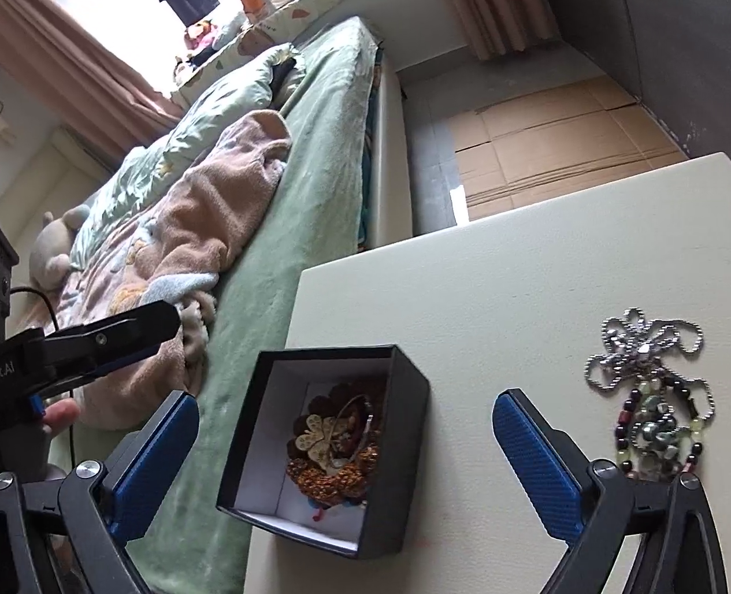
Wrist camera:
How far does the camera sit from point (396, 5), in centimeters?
It's roughly 116.6 cm from the lens.

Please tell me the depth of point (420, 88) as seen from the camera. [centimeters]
143.7 cm, roughly.

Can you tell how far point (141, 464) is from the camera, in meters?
That's 0.069 m.

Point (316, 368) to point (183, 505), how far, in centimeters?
Close to 20.9 cm.

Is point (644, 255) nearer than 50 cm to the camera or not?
Yep

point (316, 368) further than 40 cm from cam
Nope

